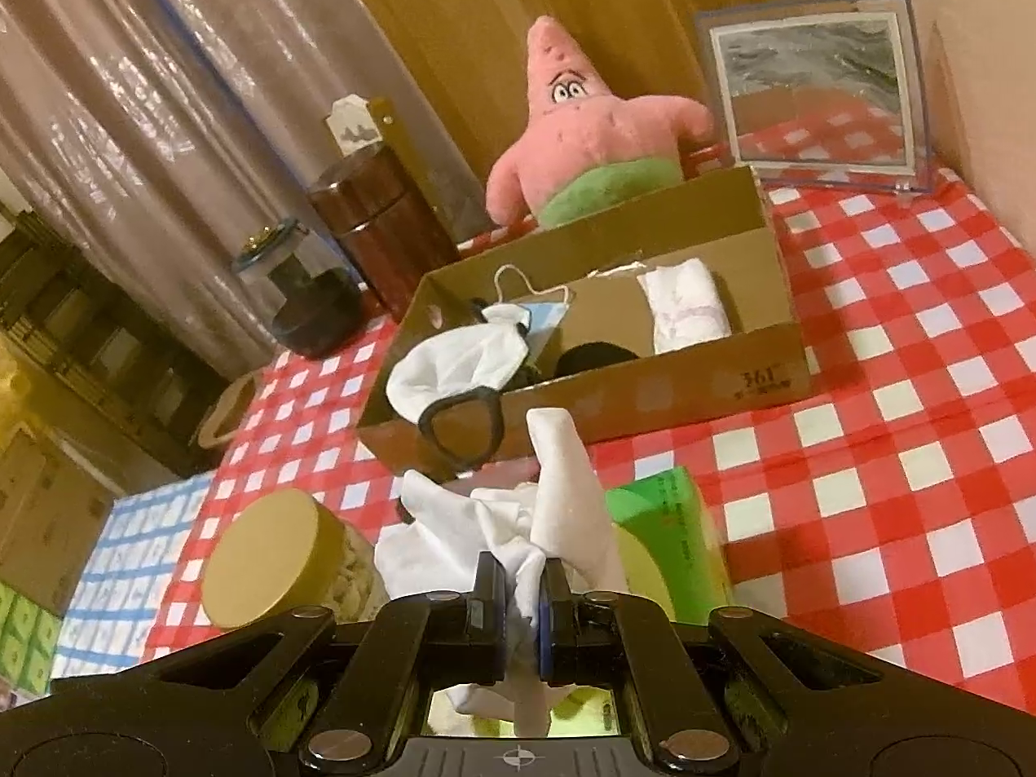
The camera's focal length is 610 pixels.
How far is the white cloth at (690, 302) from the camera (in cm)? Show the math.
True span ≈ 5.2 cm
Edges: (652, 312), (718, 295)
Span in pixels = √((718 − 652)² + (312 − 295)²) = 68 px
Distance from the camera = focal length × true span ÷ span in pixels = 610 × 5.2 ÷ 68 = 46.6 cm
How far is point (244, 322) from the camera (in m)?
2.04
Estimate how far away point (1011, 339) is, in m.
0.30
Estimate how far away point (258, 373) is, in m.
2.21
